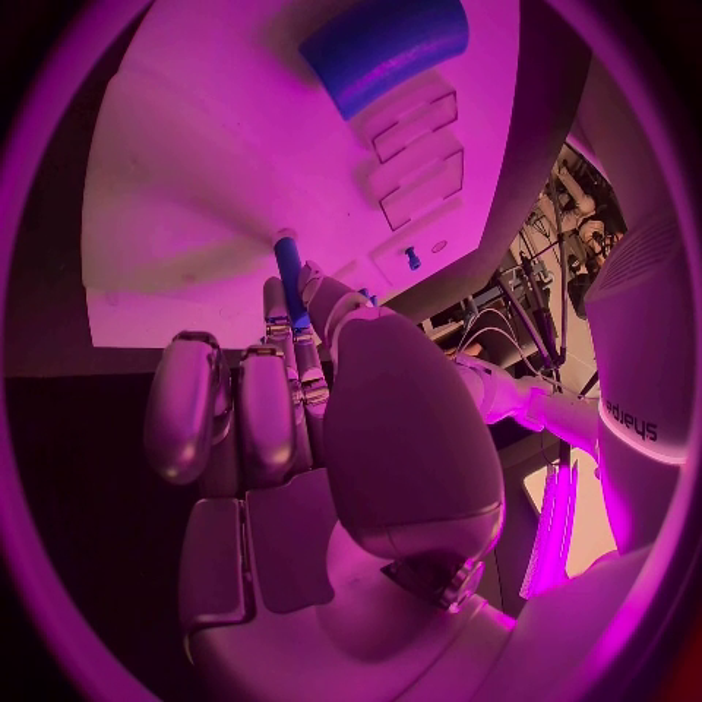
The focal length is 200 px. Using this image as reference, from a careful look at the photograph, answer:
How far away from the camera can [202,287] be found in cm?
14.2

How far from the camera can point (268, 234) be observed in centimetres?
13.0

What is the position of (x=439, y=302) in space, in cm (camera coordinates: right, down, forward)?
(27.7, -11.4, 53.6)

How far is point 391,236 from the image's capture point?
187 millimetres

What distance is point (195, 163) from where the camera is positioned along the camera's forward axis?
6.4 cm

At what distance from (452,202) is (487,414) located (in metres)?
0.309

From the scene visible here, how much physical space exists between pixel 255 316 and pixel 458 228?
27.2 centimetres

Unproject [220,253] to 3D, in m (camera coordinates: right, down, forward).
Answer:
(-0.094, -0.058, 0.123)

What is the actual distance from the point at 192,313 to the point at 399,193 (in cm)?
20.6

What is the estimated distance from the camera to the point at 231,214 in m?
0.102

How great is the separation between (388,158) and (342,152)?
0.090 feet

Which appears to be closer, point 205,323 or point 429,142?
point 429,142

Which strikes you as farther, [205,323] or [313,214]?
[205,323]

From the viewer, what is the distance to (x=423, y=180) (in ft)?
0.368

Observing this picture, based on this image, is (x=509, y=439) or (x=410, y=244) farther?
(x=509, y=439)

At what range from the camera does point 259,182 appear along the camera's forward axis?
0.304 ft

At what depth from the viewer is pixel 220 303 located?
17.1cm
